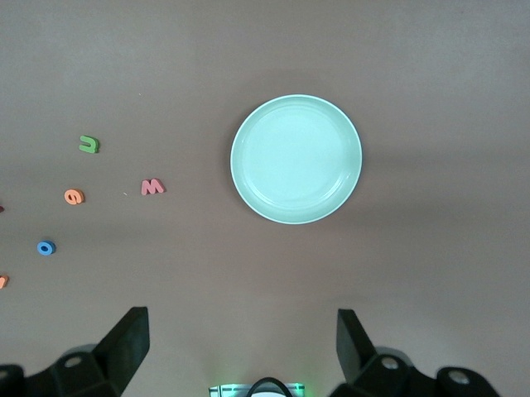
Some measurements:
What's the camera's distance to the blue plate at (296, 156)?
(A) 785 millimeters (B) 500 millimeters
B
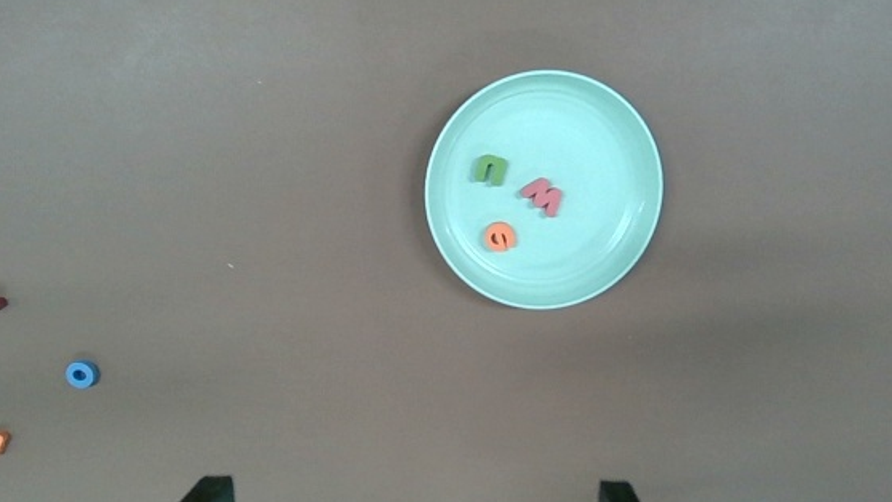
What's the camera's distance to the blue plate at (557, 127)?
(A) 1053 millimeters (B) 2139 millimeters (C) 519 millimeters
C
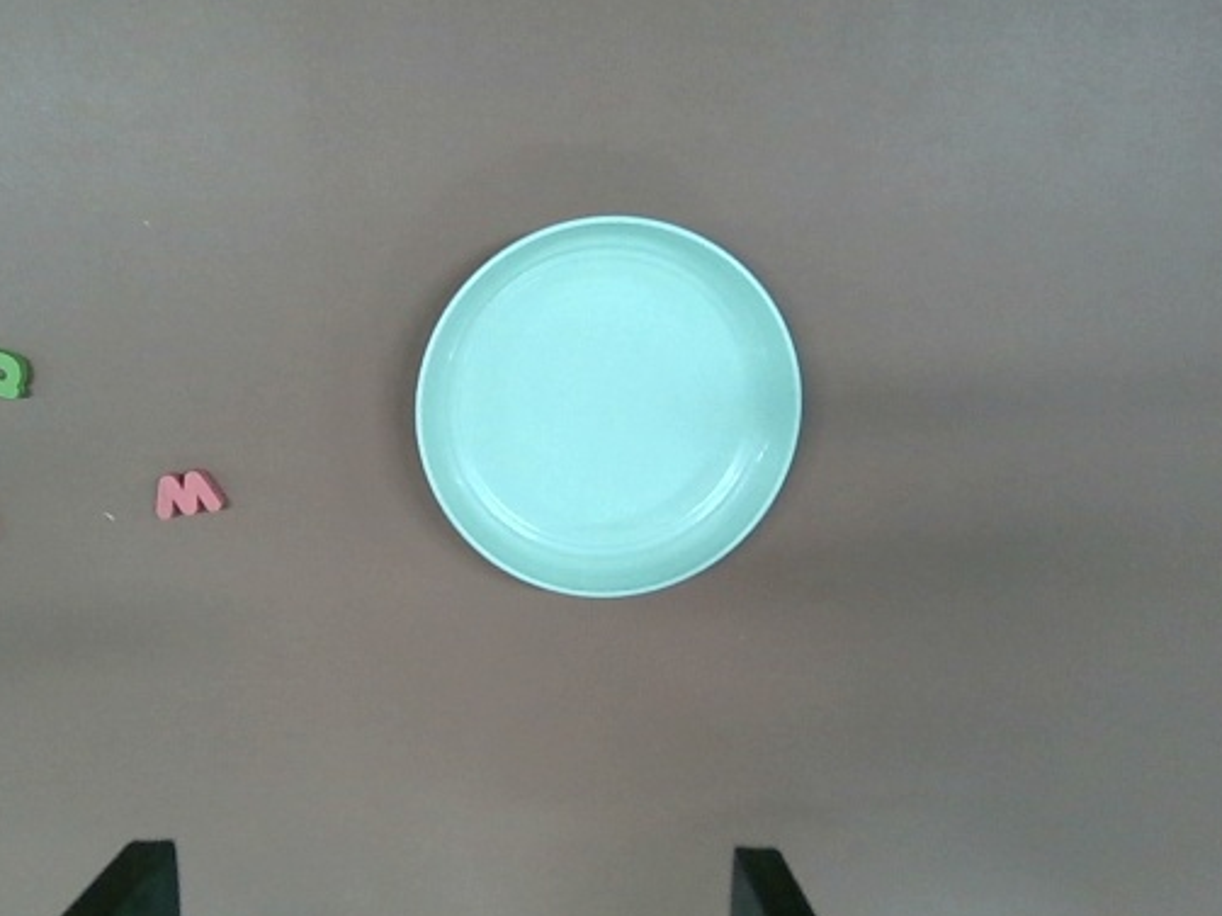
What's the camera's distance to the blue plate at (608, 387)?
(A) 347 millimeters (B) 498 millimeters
B
